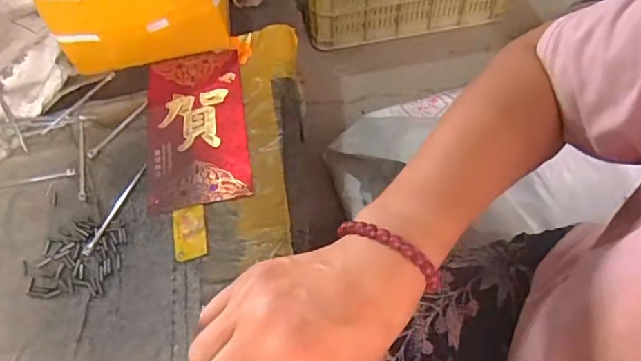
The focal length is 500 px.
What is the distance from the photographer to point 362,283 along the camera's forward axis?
0.272 m

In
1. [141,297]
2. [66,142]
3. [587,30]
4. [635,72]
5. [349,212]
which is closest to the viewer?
[635,72]

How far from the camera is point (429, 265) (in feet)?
0.925

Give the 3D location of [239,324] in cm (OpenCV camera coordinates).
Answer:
(-4.2, 7.4, 26.2)

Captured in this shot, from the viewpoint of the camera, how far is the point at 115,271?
38.0 centimetres

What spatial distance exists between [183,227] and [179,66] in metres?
0.174

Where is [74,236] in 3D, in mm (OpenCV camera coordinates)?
(-196, 44, 401)

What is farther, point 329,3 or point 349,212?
point 329,3

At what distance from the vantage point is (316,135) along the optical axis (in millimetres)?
1183

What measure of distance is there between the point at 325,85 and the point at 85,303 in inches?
36.92

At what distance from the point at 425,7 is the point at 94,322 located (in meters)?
1.117

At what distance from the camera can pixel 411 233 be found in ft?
0.949

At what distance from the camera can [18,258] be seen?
398 mm

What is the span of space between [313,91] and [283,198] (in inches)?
33.50

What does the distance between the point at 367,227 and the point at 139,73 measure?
31.4cm

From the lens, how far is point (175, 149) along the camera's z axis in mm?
434

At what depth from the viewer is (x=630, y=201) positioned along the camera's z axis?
1.141ft

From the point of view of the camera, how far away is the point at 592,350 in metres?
0.301

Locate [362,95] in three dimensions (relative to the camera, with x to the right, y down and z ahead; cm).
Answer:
(10.0, -20.5, 121.1)

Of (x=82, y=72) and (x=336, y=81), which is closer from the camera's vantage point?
(x=82, y=72)

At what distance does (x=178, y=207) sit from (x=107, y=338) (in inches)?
4.31

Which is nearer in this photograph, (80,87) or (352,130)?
(80,87)

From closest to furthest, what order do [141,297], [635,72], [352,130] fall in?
[635,72] → [141,297] → [352,130]
